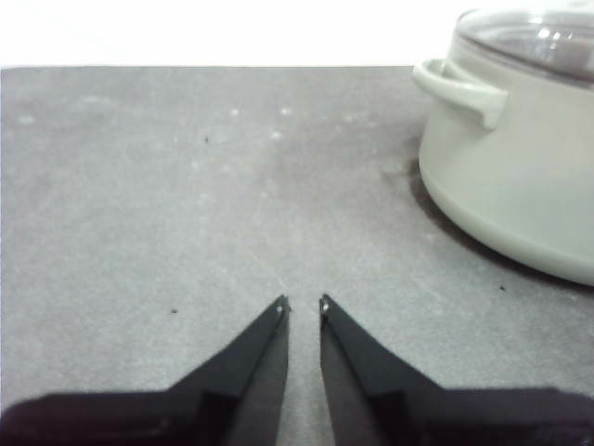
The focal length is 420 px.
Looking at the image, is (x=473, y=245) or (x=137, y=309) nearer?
(x=137, y=309)

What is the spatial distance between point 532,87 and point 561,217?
0.077 metres

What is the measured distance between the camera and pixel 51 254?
0.298 metres

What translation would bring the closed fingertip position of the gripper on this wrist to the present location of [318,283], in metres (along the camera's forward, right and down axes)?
(0.152, 0.010, 0.014)

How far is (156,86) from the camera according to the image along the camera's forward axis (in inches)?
23.29

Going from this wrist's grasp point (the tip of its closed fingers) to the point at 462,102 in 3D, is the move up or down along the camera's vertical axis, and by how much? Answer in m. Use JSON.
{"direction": "up", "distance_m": 0.099}

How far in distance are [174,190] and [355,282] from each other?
0.613 feet

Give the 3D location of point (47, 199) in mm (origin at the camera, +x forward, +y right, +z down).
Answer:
(354, -214, -20)

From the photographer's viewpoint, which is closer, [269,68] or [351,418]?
[351,418]

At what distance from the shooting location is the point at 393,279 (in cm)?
29.1

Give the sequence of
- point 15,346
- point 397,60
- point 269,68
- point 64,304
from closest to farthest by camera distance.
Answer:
1. point 15,346
2. point 64,304
3. point 269,68
4. point 397,60

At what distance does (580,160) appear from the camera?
0.752 ft

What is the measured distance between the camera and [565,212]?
24.5cm

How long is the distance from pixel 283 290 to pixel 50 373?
137 millimetres

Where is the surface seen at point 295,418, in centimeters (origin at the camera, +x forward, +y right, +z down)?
(20.8, -0.4, 9.6)

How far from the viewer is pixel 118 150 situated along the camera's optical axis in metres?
0.429

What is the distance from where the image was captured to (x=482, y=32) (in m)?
0.340

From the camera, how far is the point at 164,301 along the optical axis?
0.267 meters

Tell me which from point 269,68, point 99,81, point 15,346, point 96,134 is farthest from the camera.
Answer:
point 269,68

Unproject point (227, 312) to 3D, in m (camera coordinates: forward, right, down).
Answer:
(0.261, -0.047, 0.055)

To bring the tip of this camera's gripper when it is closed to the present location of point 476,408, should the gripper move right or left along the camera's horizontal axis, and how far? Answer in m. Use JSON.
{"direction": "right", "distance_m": 0.022}

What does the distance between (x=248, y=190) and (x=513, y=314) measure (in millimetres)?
231

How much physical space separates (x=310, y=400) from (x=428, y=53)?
2.216 feet

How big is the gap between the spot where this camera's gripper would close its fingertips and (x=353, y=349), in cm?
4.1

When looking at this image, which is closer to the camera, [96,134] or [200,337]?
[200,337]

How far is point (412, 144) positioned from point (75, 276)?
0.352 meters

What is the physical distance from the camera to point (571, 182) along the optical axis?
9.32 inches
